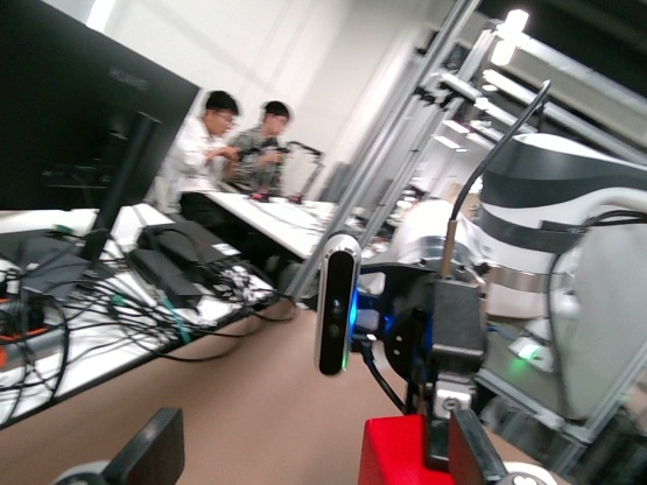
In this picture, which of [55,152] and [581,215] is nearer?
[581,215]

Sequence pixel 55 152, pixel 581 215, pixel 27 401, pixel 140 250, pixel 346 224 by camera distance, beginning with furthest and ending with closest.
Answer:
pixel 346 224 > pixel 140 250 > pixel 55 152 > pixel 27 401 > pixel 581 215

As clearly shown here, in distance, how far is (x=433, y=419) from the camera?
0.255 meters

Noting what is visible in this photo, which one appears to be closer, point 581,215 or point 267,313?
point 581,215

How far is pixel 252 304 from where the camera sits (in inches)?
45.48

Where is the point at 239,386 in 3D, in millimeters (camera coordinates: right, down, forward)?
(-151, 259, 818)

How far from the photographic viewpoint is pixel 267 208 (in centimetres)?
250.7

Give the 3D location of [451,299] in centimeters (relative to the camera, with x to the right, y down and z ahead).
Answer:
(8.8, 3.9, 30.7)

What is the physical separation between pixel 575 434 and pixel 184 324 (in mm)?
1634

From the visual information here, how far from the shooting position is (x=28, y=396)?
56.7 centimetres

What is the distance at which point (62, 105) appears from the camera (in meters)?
0.729

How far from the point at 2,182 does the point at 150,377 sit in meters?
0.372

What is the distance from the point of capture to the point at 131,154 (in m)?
0.835

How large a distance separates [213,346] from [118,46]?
0.564 meters

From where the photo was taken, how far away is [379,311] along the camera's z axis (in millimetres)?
357

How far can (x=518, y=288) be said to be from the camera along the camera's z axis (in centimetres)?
45.1

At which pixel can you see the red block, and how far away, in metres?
[403,471], 0.234 metres

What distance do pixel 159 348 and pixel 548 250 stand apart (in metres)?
0.652
